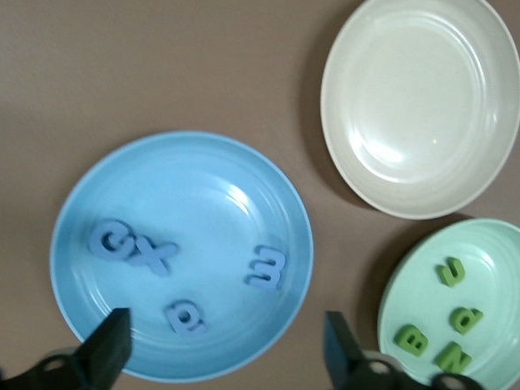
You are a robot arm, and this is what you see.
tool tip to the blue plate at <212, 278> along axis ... 125 millimetres
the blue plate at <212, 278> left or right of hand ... left
